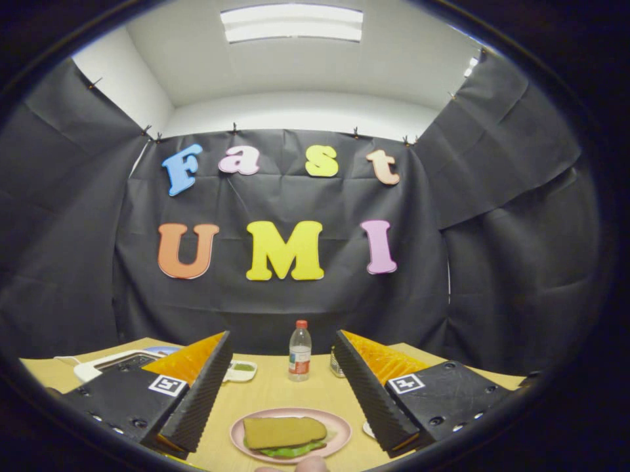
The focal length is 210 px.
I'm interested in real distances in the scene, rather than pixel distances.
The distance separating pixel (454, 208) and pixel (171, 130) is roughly 2.14 metres.
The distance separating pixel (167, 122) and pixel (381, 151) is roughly 1.85 metres.
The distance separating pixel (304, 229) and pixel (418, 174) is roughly 0.87 metres.
